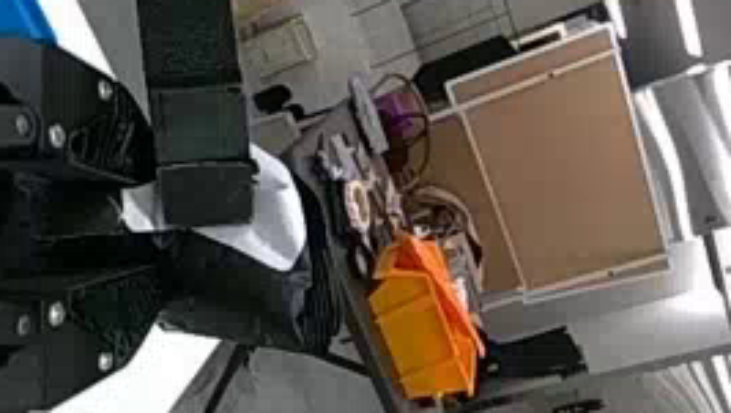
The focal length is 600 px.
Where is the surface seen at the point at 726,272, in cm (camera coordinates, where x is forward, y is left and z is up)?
(420.0, -258.0, -47.1)

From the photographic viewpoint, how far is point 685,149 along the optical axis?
3953mm

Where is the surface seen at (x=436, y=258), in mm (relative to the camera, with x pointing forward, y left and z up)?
(1444, -172, -127)

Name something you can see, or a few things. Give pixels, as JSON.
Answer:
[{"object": "packet", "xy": [245, 294]}]

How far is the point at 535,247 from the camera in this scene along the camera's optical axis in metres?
3.512

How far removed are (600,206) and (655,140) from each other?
3.154 feet

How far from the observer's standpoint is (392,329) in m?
1.349

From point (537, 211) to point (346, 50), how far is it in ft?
4.893

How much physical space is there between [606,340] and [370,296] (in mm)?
4034

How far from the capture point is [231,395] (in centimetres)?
207.1

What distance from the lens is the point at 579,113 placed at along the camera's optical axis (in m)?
3.262

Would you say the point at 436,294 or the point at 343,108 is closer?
the point at 436,294

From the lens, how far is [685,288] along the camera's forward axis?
4562mm

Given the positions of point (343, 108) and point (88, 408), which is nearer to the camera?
point (88, 408)

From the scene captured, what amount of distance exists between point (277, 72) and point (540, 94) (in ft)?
4.755

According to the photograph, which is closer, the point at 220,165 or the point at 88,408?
the point at 220,165

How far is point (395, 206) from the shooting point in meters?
1.722

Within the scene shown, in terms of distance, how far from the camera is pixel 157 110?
0.780 feet
